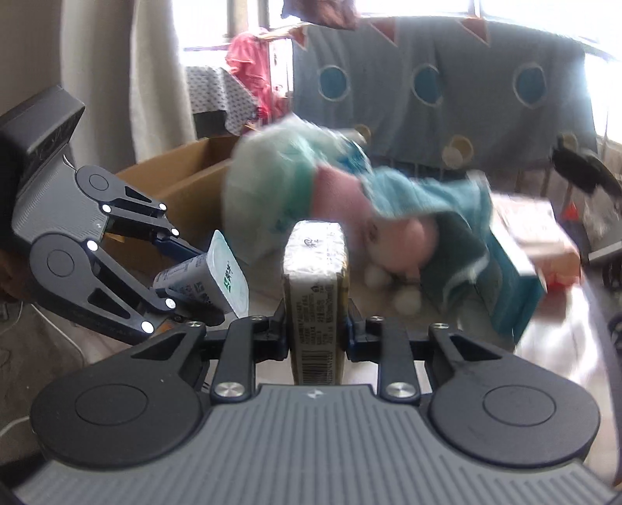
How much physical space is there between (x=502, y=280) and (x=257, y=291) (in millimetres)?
254

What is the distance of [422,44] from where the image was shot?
118.6 cm

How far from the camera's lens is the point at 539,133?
1000 millimetres

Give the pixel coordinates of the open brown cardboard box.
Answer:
(175, 182)

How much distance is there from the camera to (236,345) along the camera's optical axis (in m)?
0.077

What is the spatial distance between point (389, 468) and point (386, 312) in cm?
25.0

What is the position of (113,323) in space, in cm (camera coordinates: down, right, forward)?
(4.2, -9.8, 11.0)

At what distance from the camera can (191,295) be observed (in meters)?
0.169

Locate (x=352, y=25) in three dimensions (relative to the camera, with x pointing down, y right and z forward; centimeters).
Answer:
(-108.5, 19.0, 118.3)

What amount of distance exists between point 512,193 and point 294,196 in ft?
4.737

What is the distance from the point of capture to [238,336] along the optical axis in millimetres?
82

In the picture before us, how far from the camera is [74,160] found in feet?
2.436

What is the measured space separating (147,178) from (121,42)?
2.320 ft

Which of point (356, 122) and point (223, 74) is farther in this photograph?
point (356, 122)

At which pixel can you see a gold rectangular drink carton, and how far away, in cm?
[316, 299], 9.8 cm

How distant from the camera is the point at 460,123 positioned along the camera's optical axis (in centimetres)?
124.4

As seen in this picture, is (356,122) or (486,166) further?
(356,122)

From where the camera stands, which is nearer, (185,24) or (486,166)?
(486,166)

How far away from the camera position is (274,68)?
6.012 ft
